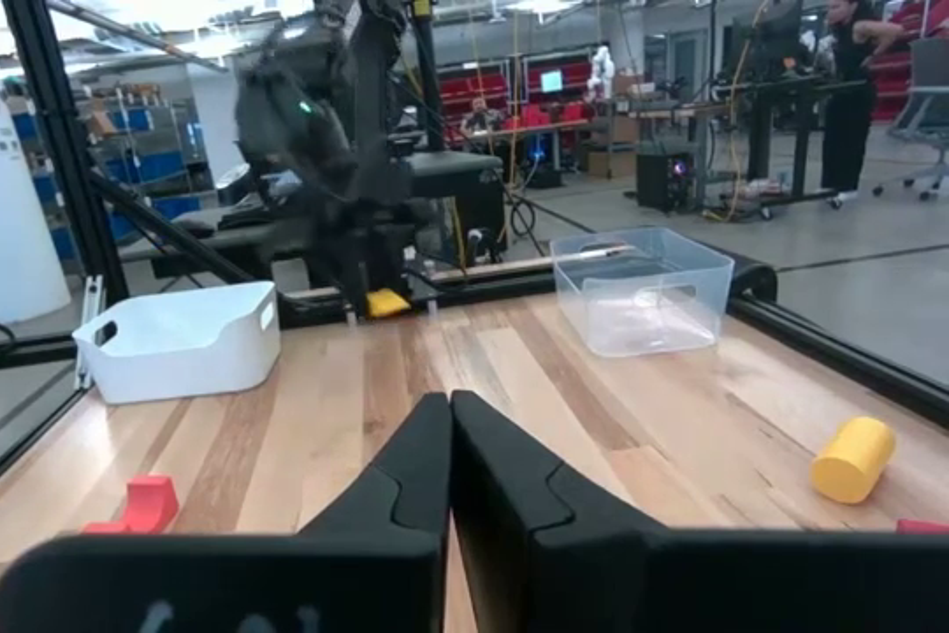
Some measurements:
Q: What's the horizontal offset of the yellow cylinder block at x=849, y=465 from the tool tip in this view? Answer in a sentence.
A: In the left-right direction, the yellow cylinder block at x=849, y=465 is displaced from the claw by 25 centimetres to the right.
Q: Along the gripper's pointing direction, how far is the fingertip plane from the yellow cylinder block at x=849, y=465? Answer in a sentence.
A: Looking down the gripper's axis, the fingertips are behind the yellow cylinder block at x=849, y=465 by 18 centimetres.
